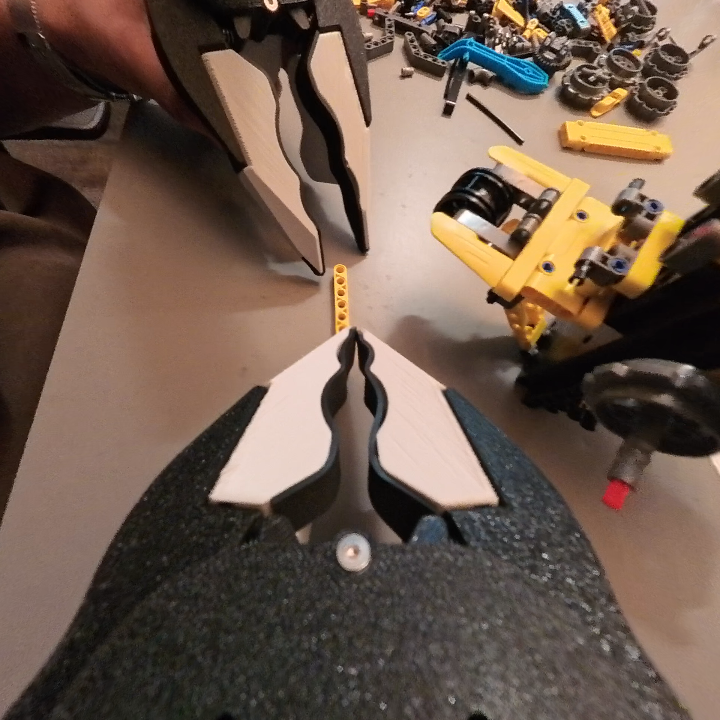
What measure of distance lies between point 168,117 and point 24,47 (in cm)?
7.2

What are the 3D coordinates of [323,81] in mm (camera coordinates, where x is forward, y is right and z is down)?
(150, -18, -139)

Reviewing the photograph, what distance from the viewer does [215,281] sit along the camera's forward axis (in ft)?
0.61

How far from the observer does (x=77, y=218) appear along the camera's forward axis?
0.793 feet

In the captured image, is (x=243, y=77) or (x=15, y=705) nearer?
(x=15, y=705)

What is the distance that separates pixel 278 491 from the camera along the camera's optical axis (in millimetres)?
66

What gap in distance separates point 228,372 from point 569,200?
7.33 inches

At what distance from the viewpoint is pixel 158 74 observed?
14.9 cm

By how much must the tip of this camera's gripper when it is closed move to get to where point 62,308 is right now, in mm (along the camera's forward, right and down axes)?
(28, -178, -16)

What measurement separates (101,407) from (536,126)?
1.220 ft

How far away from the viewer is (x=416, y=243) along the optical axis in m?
0.21

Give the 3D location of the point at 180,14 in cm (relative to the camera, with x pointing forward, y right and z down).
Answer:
(11.7, -7.0, -13.4)

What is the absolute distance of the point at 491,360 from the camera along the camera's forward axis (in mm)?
186

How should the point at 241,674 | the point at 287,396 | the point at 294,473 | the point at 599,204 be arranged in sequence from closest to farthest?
the point at 241,674 → the point at 294,473 → the point at 287,396 → the point at 599,204

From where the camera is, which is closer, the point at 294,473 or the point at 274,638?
the point at 274,638

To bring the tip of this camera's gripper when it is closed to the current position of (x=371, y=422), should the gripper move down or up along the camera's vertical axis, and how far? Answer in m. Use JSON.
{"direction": "down", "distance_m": 0.050}

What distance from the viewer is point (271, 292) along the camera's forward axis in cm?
18.8

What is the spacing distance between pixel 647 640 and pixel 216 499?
8.57 inches

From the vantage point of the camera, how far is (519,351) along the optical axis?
18.9 centimetres

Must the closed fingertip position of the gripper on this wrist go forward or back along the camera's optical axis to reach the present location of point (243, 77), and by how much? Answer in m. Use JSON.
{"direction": "back", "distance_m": 0.020}

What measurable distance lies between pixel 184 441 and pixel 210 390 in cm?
2.9

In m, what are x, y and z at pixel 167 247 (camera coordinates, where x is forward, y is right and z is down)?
(0.191, -0.122, -0.071)

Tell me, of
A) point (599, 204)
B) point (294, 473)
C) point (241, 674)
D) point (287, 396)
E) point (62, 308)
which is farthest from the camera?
point (62, 308)

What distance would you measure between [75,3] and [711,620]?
43.9 cm

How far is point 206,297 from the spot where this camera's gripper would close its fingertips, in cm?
10.1

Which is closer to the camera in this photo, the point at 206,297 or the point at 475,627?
the point at 475,627

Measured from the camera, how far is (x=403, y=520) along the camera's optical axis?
0.240 ft
